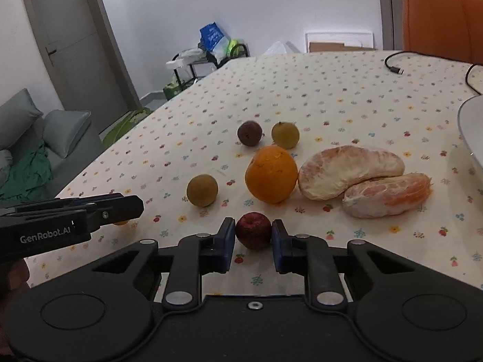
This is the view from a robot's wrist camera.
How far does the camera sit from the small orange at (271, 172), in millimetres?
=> around 181 mm
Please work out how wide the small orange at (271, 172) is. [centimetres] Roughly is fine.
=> around 4 cm
